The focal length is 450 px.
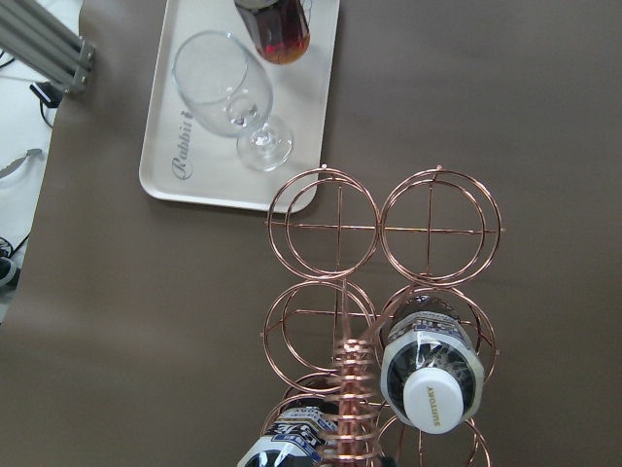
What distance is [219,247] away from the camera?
562mm

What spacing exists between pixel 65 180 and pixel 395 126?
43.5cm

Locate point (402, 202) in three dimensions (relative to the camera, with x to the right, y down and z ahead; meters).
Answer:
(0.107, -0.039, 0.528)

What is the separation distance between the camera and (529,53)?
1.712 ft

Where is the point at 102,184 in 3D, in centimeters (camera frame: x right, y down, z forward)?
(-27.4, -6.8, 59.3)

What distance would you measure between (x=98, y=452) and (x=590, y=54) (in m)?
0.754

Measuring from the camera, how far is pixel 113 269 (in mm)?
582

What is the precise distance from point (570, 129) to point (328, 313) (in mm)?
344

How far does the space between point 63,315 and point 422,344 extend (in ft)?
1.653

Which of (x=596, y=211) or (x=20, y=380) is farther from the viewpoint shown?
(x=20, y=380)

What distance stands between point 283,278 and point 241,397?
0.495ft

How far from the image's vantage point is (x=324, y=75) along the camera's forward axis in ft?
1.794

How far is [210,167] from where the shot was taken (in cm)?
56.6

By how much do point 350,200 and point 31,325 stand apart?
446mm

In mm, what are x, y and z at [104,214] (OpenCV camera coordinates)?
(-270, -28, 590)

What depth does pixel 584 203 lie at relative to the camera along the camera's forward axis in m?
0.502

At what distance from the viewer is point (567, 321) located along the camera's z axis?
0.496m

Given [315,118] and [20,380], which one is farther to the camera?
[20,380]

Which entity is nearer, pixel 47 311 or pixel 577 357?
pixel 577 357

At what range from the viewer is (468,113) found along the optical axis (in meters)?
0.526

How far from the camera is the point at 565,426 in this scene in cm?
48.8
